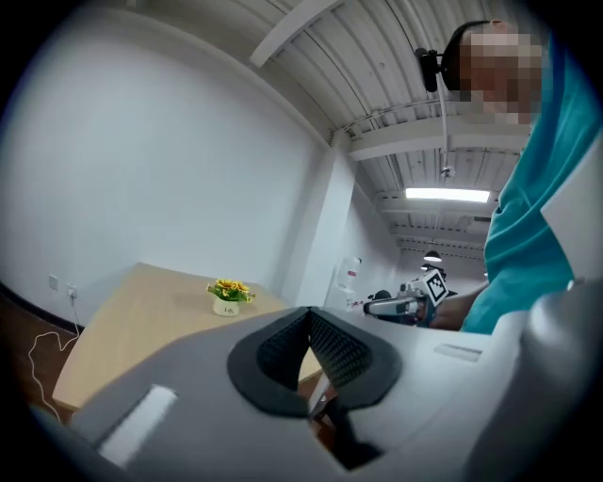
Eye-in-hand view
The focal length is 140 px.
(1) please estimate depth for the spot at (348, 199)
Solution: 179.4 centimeters.
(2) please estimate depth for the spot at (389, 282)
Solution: 472.6 centimeters.
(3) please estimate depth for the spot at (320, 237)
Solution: 150.7 centimeters.
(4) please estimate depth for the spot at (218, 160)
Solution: 92.9 centimeters.
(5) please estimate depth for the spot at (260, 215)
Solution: 125.6 centimeters.
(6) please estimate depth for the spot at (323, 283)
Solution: 161.9 centimeters.
